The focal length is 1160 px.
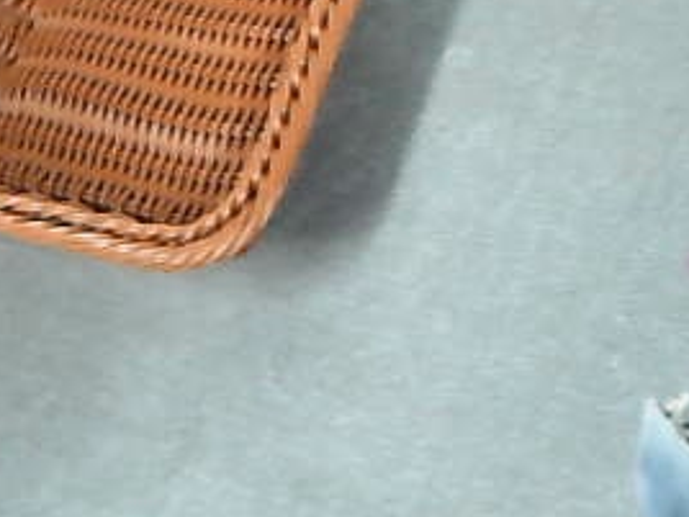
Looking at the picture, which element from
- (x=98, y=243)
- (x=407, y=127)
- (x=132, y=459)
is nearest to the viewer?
(x=98, y=243)

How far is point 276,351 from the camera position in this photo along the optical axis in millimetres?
416

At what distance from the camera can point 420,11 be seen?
1.534 feet

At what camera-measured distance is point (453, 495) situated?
38.1 centimetres

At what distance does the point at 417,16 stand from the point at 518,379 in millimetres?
158

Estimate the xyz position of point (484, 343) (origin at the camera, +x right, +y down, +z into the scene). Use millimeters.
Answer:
(48, 29, 402)

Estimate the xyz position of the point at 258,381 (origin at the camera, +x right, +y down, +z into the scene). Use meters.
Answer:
(-0.031, 0.044, 0.412)

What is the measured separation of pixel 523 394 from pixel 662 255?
0.07m

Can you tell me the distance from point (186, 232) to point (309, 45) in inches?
3.14

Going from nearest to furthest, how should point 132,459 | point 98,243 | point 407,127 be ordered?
1. point 98,243
2. point 132,459
3. point 407,127

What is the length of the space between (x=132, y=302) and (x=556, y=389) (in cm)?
15.9

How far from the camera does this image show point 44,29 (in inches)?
19.36

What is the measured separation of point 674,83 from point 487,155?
7.2 centimetres

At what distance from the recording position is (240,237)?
0.37 metres

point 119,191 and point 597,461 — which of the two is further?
point 119,191

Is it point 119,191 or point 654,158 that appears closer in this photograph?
point 654,158

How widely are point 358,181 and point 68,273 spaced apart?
4.69 inches

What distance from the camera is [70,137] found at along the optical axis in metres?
0.46

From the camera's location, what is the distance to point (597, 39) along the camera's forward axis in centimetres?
44.4

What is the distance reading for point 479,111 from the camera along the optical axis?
441 mm

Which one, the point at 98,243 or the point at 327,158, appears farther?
the point at 327,158

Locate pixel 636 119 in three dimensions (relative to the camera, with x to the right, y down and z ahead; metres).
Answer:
(0.105, -0.051, 0.427)

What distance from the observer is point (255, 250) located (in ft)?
1.43
